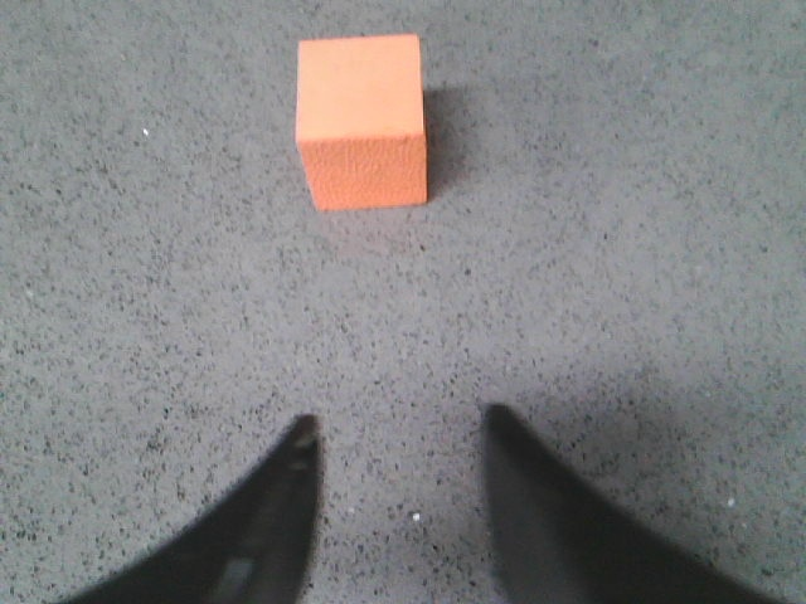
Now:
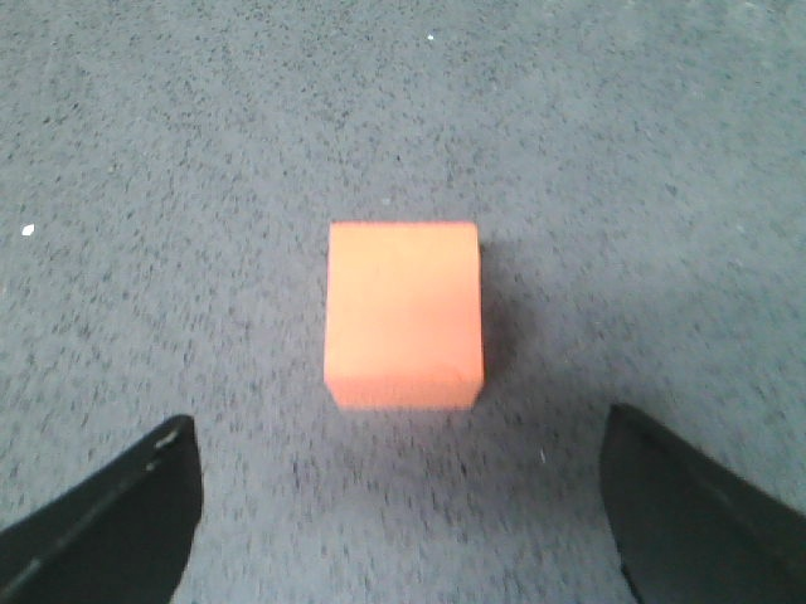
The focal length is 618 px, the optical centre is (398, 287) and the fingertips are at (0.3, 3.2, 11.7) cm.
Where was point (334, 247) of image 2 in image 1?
[301, 56]
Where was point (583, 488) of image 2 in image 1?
[523, 254]
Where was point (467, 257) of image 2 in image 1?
[411, 56]
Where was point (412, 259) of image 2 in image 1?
[365, 60]
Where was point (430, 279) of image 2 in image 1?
[380, 72]
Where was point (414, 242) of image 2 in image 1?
[367, 48]
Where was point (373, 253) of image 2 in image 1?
[333, 57]
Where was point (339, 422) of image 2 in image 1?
[317, 221]
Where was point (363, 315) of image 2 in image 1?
[326, 97]
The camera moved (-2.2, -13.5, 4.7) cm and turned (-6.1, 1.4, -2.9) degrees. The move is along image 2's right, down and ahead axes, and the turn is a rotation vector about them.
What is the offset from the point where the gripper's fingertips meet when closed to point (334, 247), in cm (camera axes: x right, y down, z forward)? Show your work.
Same point in image 1: (301, 56)
Lens distortion: small
Corrected for the turn = (301, 56) rotated by (6.1, -1.4, 2.9) degrees = (295, -29)
Shift in y = -29 - 247 = -276 px
Pixels from centre = -29 - 287 = -316 px
Depth = (focal length * move down - pixels from centre * move ahead) / shift = (618 * (-13.5) - (-316) * 4.7) / (-276) = (-8343 - (-1485.2)) / (-276) = -6857.8 / (-276) = 24.8 cm
Right of the camera = (x - centre x) * depth / focal length = (334 - 398) * 24.8 / 618 = -2.6 cm
Down from the camera = (y - centre y) * depth / focal length = (247 - 287) * 24.8 / 618 = -1.6 cm
Offset = (right, down, depth) - fingertips = (-2.6, -1.6, 24.8) - (0.3, 3.2, 11.7) = (-2.9, -4.8, 13.1) cm
Between the fingers? no
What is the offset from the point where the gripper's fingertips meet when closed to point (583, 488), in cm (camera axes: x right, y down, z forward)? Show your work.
Same point in image 1: (523, 254)
Lens distortion: small
Corrected for the turn = (523, 254) rotated by (6.1, -1.4, 2.9) degrees = (512, 194)
Shift in y = 194 - 488 = -294 px
Pixels from centre = 194 - 287 = -93 px
Depth = (focal length * move down - pixels from centre * move ahead) / shift = (618 * (-13.5) - (-93) * 4.7) / (-294) = (-8343 - (-437.1)) / (-294) = -7905.9 / (-294) = 26.9 cm
Right of the camera = (x - centre x) * depth / focal length = (583 - 398) * 26.9 / 618 = 8.1 cm
Down from the camera = (y - centre y) * depth / focal length = (488 - 287) * 26.9 / 618 = 8.7 cm
Offset = (right, down, depth) - fingertips = (8.1, 8.7, 26.9) - (0.3, 3.2, 11.7) = (7.8, 5.5, 15.2) cm
Between the fingers? no
